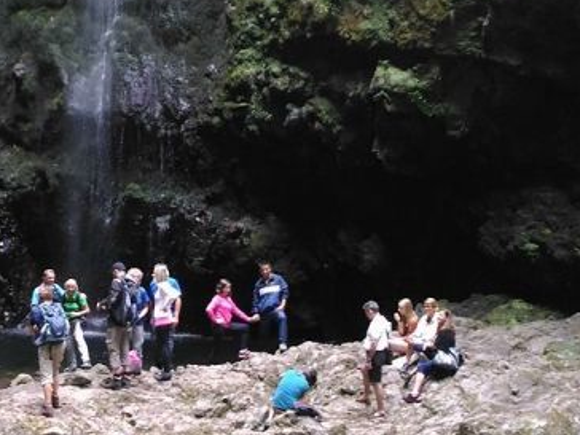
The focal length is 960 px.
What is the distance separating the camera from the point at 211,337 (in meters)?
26.2

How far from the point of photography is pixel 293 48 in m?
23.8

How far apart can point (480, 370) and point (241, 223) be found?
13268 millimetres

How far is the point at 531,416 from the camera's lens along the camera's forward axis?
11.1 m

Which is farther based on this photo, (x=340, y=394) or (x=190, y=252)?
(x=190, y=252)

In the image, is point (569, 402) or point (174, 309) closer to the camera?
point (569, 402)

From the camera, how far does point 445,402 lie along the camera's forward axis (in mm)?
12437

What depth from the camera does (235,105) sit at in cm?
2495

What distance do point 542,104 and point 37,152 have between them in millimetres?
13895

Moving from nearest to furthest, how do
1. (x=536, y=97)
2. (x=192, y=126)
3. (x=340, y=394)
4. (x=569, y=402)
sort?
1. (x=569, y=402)
2. (x=340, y=394)
3. (x=536, y=97)
4. (x=192, y=126)

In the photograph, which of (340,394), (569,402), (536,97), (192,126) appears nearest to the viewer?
(569,402)

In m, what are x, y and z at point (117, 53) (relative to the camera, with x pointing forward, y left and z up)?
(27.04, 4.92, 4.65)

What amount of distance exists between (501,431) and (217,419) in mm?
3845

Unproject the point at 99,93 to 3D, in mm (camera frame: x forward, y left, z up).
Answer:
(27059, 5437, 3532)

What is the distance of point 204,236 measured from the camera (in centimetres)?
2629

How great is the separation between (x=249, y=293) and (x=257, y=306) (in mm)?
10315

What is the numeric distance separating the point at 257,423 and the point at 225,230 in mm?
14136

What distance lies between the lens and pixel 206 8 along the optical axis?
2668 cm

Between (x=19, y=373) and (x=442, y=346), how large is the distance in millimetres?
8984

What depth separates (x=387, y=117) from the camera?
22.2 meters

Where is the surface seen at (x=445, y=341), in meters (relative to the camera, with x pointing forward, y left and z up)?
(13.50, -2.16, -1.75)

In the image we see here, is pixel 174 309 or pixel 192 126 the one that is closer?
pixel 174 309

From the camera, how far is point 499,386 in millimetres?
12580
